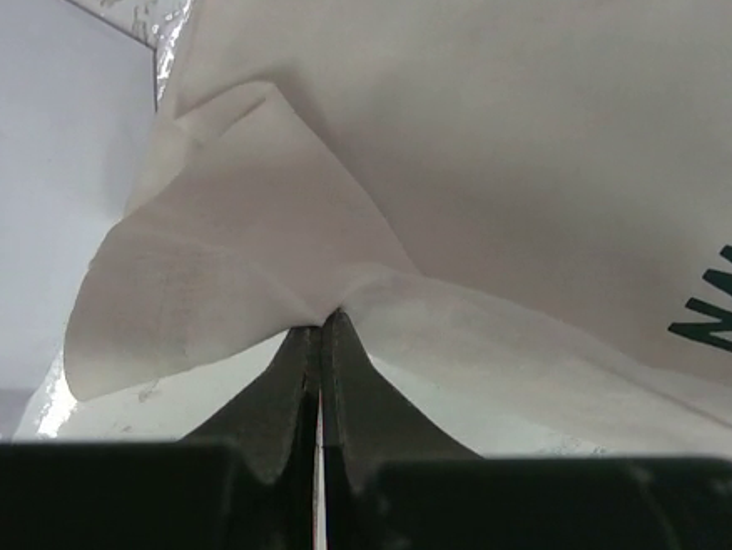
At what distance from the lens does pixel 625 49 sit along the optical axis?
0.187 meters

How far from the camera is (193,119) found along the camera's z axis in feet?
0.632

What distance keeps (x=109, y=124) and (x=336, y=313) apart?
0.343ft

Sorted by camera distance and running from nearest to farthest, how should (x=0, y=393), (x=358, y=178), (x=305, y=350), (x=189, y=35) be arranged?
1. (x=305, y=350)
2. (x=189, y=35)
3. (x=358, y=178)
4. (x=0, y=393)

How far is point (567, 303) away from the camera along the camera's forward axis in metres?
0.228

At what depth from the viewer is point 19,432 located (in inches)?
10.12

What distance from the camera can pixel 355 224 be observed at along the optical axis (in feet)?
0.680

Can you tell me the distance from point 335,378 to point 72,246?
0.489 feet

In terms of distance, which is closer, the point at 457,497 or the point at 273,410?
the point at 457,497

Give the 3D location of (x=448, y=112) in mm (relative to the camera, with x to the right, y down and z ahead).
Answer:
(24, -49, 196)

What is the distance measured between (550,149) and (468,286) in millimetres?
52

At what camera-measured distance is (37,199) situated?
0.679ft

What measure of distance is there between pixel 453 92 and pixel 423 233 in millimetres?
46

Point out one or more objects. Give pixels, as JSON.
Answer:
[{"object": "hem", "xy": [221, 248]}]

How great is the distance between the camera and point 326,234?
205 millimetres

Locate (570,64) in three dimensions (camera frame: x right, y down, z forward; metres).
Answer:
(0.059, -0.061, 0.189)

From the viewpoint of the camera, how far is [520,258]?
0.720 ft
